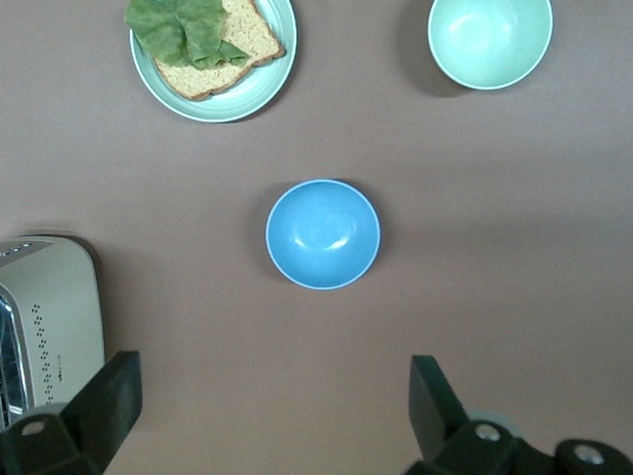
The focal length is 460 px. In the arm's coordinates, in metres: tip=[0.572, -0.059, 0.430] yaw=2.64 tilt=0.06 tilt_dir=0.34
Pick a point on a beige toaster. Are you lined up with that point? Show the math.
Beige toaster: at (6, 325)
Spot straight below the gripper: (309, 211)
Error right in the image ≈ -0.296 m
Error up in the image ≈ -0.086 m
Image right, in the arm's axes = (cos(yaw), sin(yaw)) = (cos(2.64), sin(2.64)) = (-0.877, 0.481)
Image up, in the arm's axes = (-sin(yaw), cos(yaw)) = (-0.481, -0.877)
Move = error right * image right + error up * image up = -0.296 * (-0.877, 0.481) + (-0.086) * (-0.481, -0.877) = (0.301, -0.067) m
Goal = tip + move = (0.572, -0.059) + (0.301, -0.067) = (0.873, -0.126) m
Distance to move = sqrt(0.301^2 + (-0.067)^2) = 0.308 m
Lined up (within 0.02 m)? 0.308 >= 0.02, so no
